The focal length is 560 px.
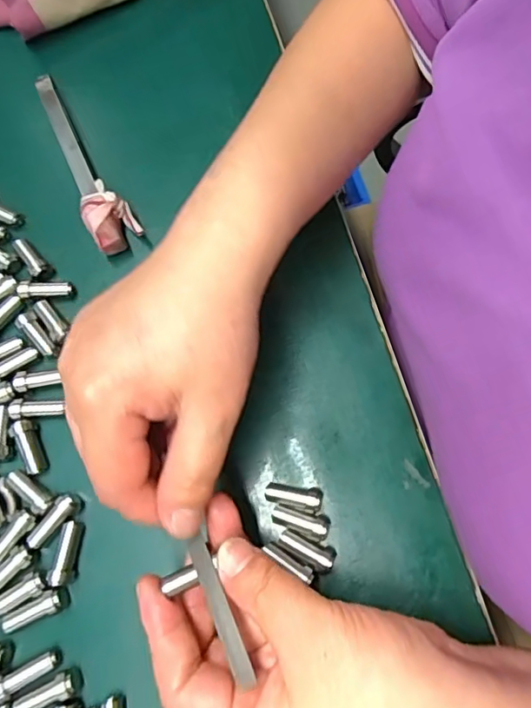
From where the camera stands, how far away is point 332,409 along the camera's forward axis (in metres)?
0.291

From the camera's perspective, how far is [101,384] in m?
0.215

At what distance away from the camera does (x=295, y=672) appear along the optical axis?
21.4 cm

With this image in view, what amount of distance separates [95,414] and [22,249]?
0.155m

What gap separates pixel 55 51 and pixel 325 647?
1.237 ft

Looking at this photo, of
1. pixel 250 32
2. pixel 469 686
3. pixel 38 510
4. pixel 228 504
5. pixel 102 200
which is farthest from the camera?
pixel 250 32

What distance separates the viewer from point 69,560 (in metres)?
0.283

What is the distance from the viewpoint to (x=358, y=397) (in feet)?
0.956

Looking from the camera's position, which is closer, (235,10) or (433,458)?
(433,458)

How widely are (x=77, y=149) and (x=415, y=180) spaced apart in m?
0.205

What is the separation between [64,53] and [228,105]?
11.4 cm

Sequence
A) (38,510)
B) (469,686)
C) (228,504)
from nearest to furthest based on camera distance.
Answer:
1. (469,686)
2. (228,504)
3. (38,510)

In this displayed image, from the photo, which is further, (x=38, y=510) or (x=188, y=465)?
(x=38, y=510)

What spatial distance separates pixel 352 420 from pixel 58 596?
15.5 cm

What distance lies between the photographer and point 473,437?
0.241 metres

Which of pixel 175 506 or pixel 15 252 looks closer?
pixel 175 506

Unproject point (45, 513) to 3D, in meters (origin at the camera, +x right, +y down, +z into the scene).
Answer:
(-0.099, 0.072, 0.287)

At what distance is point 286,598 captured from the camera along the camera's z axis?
22.5cm

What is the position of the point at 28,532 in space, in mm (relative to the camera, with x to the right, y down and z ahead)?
(-107, 81, 288)

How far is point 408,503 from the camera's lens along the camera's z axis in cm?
27.6

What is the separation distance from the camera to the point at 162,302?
22.2cm

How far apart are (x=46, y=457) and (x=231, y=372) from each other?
0.129 metres

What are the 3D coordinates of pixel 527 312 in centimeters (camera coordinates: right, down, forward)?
(10.2, -1.6, 20.6)
